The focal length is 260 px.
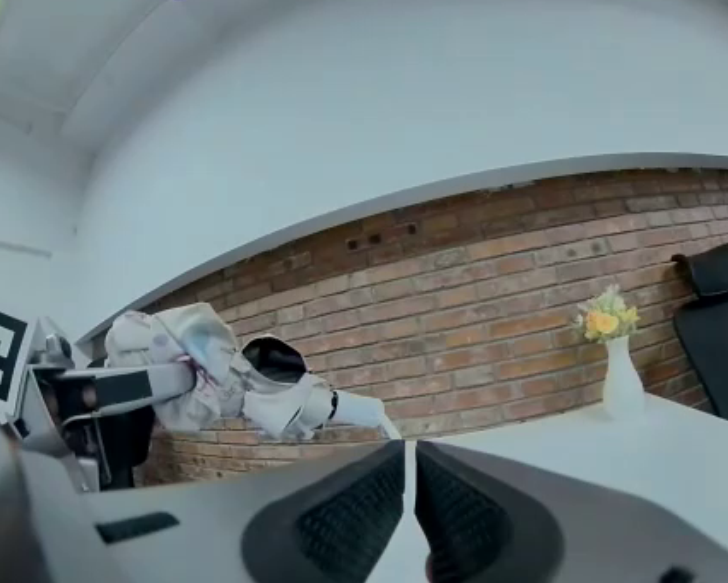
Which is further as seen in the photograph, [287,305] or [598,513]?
[287,305]

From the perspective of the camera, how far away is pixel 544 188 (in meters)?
0.66

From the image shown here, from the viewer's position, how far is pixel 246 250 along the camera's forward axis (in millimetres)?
867

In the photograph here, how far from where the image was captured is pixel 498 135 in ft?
1.95

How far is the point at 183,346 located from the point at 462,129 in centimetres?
78.2

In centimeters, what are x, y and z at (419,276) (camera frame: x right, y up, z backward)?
(16.3, 4.7, -75.2)

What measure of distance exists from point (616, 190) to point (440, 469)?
0.99 metres

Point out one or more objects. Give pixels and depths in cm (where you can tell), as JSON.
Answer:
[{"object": "table", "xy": [681, 460]}, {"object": "umbrella", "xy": [199, 368], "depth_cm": 19.9}]

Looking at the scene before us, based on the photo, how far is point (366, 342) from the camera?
77.9 cm

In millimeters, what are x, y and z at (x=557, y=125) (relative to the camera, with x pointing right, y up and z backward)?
(517, 485, -539)

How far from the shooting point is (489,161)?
0.59m

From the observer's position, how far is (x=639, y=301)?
1.663 ft

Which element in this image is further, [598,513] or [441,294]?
[441,294]

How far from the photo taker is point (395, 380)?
73.1cm

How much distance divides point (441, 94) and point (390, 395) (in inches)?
36.64

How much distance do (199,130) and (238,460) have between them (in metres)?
1.43

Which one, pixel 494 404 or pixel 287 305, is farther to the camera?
pixel 287 305

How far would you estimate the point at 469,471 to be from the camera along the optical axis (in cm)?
7.0
